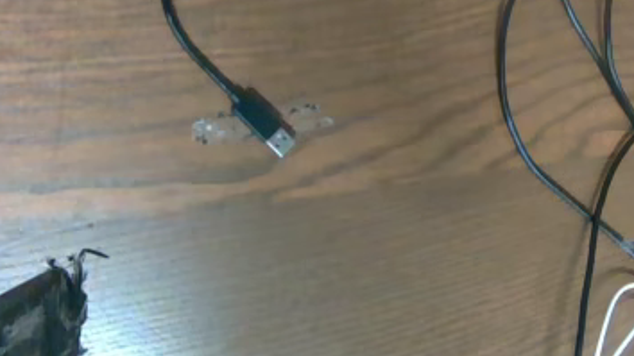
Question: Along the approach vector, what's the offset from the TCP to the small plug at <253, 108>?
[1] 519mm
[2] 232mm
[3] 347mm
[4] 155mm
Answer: [2]

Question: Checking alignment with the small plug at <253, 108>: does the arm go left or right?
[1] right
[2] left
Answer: [2]

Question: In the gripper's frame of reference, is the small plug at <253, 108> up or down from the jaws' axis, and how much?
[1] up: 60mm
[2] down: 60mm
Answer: [2]

